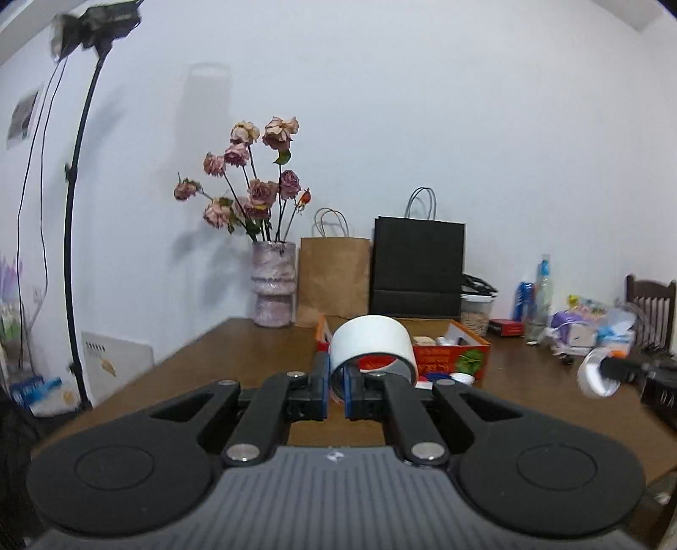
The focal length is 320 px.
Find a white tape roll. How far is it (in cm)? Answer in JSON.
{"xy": [370, 335], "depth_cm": 14.5}
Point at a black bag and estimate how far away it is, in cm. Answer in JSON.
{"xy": [417, 257], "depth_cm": 84.3}
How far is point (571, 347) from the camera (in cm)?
66.4
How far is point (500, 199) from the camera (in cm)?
91.8
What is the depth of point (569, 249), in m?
0.917
